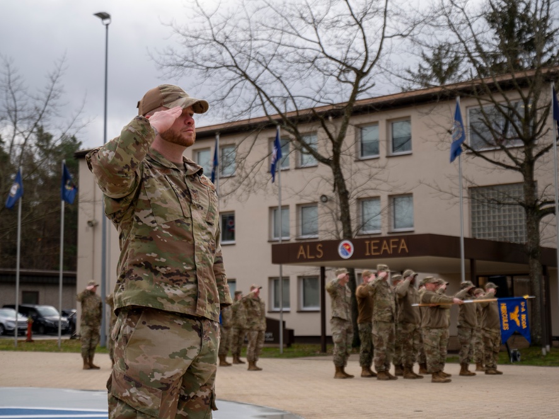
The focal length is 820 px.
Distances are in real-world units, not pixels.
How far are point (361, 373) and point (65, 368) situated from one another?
7.13 metres

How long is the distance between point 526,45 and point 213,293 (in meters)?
25.0

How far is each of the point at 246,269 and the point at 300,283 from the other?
10.0 ft

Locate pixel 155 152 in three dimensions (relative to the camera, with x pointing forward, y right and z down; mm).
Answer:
(4215, -642, -296)

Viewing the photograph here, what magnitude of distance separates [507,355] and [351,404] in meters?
14.3

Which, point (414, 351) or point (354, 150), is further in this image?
point (354, 150)

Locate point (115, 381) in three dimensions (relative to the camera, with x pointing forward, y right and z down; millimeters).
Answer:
(3920, -787, 827)

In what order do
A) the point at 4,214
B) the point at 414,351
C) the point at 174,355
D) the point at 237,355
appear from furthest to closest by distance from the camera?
the point at 4,214
the point at 237,355
the point at 414,351
the point at 174,355

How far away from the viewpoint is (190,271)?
397 cm

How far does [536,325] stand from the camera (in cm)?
2483

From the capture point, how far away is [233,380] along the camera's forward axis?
1606 centimetres

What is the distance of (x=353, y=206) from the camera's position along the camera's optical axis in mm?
35563

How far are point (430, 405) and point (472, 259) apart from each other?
541 inches

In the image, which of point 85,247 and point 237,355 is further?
point 85,247

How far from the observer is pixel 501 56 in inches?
1031

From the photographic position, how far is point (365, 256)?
23594 mm

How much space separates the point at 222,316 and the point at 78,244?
83.6ft

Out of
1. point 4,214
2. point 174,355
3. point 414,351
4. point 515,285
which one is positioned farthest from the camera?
point 4,214

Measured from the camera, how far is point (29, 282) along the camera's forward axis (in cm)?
5703

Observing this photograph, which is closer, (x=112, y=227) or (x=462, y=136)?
(x=462, y=136)

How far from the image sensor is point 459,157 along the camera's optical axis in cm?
2388

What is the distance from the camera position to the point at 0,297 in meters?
56.1

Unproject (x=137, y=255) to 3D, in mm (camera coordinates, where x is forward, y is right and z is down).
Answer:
(3936, -684, 222)
